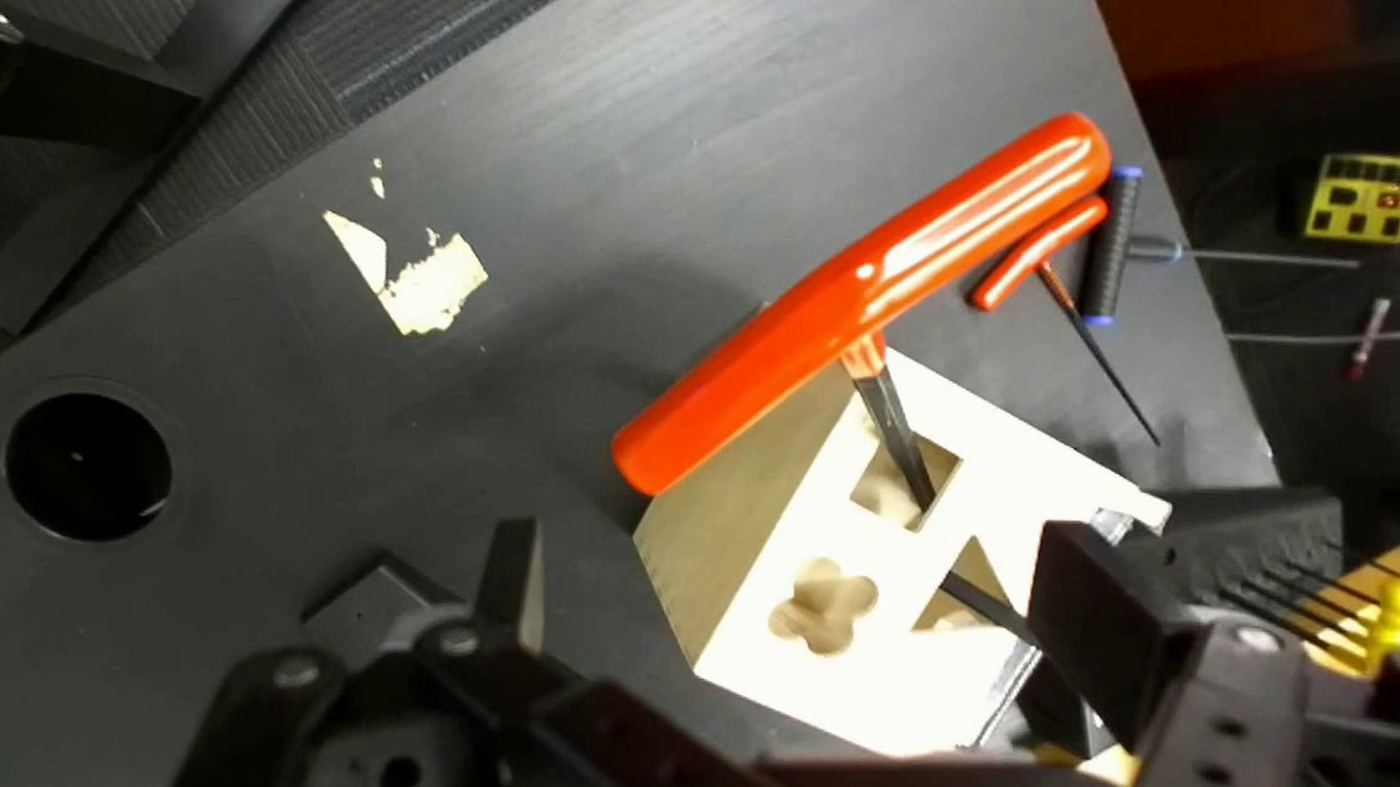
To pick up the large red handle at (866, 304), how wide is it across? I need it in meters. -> I'd estimate 0.019 meters.
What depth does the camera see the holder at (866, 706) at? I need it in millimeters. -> 364 millimeters.
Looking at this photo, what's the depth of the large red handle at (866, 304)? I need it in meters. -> The large red handle at (866, 304) sits about 0.202 meters away.
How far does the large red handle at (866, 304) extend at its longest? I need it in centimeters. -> around 12.9 centimeters
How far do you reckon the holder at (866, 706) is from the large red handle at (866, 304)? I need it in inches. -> It's about 8.5 inches.
